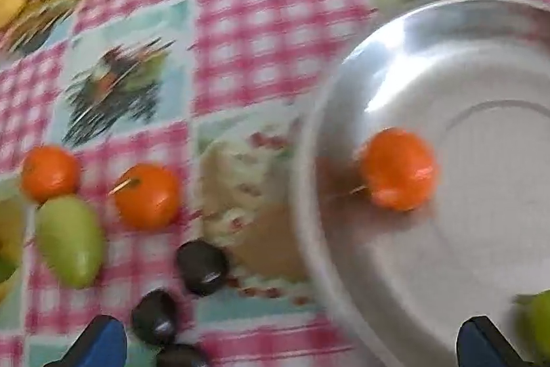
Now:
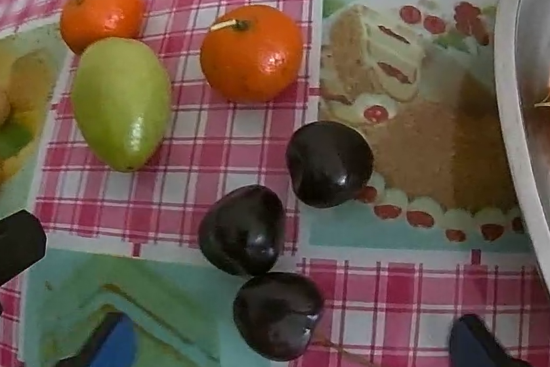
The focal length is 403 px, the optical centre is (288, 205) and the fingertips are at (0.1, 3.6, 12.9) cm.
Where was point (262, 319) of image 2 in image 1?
out of view
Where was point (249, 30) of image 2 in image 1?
[139, 185]
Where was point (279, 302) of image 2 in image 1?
[182, 362]
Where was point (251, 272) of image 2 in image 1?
[163, 344]
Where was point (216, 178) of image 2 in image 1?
[138, 285]
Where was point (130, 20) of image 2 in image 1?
[69, 178]
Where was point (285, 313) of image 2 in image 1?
out of view
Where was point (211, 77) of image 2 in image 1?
[124, 218]
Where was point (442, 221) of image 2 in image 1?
[292, 292]
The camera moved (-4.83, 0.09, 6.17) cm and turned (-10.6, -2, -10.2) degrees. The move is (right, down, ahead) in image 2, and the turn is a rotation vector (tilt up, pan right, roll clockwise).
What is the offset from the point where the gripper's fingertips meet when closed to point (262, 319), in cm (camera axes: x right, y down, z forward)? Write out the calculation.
In image 1: out of view, so can't triangulate
Depth by eye ≈ 11.2 cm
Right of the camera = (x - centre x) · depth / focal length = (262 - 288) · 11.2 / 403 = -0.7 cm
Down from the camera = (y - centre y) · depth / focal length = (319 - 205) · 11.2 / 403 = 3.2 cm
Offset = (right, down, depth) - fingertips = (-0.7, 3.2, 11.2) - (0.1, 3.6, 12.9) = (-0.8, -0.4, -1.7) cm
Between the fingers? yes
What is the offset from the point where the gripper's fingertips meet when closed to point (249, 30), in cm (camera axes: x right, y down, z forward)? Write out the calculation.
In image 1: (139, 185)
Lens distortion: too large to triangulate
Depth by eye ≈ 12.3 cm
Right of the camera ≈ -1.3 cm
Down from the camera ≈ -5.7 cm
Offset = (right, down, depth) - fingertips = (-1.3, -5.7, 12.3) - (0.1, 3.6, 12.9) = (-1.4, -9.3, -0.6) cm
Between the fingers? no
